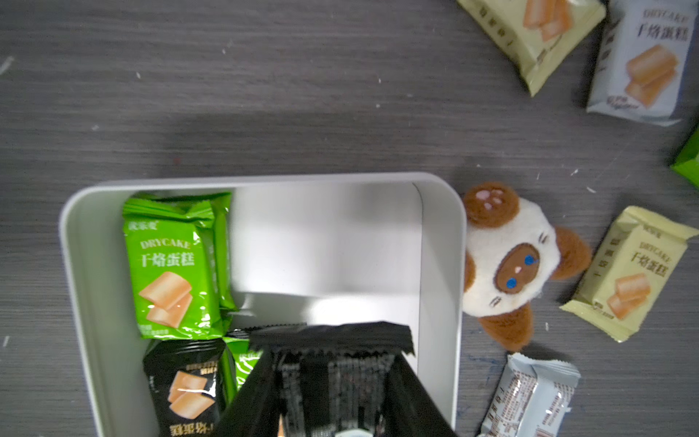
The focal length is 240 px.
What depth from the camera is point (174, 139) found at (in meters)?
0.159

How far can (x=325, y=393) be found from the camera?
0.079 meters

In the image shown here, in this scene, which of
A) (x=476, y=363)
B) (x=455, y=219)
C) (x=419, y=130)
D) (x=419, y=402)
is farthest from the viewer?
(x=476, y=363)

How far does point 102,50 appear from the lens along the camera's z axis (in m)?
0.150

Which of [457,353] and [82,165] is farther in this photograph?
[82,165]

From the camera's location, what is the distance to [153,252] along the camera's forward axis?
132 mm

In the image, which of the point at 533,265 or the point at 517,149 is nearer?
the point at 533,265

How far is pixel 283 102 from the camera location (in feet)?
0.514

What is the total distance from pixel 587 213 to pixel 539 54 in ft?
0.353

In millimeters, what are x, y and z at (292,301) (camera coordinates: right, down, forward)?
(-33, 53, 171)

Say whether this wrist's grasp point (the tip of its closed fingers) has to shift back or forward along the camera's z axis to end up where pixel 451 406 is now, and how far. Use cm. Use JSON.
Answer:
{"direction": "forward", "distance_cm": 2.9}

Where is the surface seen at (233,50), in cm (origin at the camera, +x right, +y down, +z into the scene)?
(-6.6, -9.7, 15.2)

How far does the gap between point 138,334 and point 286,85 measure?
0.165 meters

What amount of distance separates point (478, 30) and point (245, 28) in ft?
0.474

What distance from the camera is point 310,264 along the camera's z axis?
16.8cm

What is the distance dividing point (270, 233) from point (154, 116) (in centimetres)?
10.1

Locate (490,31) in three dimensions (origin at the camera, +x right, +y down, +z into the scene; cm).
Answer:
(9.3, -10.7, 15.0)

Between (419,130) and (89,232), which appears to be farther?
(419,130)

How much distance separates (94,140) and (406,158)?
0.669 ft

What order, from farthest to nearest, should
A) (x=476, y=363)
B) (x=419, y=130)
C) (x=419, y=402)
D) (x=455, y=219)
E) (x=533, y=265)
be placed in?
(x=476, y=363), (x=419, y=130), (x=533, y=265), (x=455, y=219), (x=419, y=402)

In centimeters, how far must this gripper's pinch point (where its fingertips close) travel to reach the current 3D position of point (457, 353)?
6.0

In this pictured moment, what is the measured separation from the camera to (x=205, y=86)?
0.507ft

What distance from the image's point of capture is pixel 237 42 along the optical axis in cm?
15.1

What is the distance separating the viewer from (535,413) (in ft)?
0.586

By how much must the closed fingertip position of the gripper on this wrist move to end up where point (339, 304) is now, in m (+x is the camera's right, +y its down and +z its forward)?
(-0.001, 0.005, 0.078)

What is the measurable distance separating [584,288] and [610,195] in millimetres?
64

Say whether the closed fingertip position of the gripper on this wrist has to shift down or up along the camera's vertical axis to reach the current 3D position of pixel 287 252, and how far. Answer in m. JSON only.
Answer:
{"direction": "up", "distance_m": 0.030}
